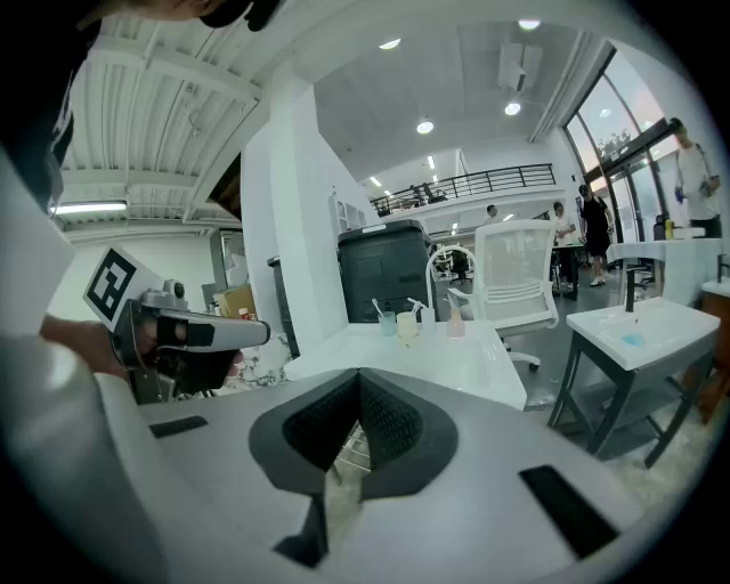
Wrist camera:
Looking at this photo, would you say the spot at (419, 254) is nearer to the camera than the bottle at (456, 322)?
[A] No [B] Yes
A
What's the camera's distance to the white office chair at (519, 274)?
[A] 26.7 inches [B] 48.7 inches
A
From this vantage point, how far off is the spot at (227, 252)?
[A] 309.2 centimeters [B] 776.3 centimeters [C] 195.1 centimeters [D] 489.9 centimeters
C
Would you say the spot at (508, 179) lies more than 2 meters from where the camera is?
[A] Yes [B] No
A
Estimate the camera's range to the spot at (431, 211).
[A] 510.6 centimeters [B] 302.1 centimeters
A
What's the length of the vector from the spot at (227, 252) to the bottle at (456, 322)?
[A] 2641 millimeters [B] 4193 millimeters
A
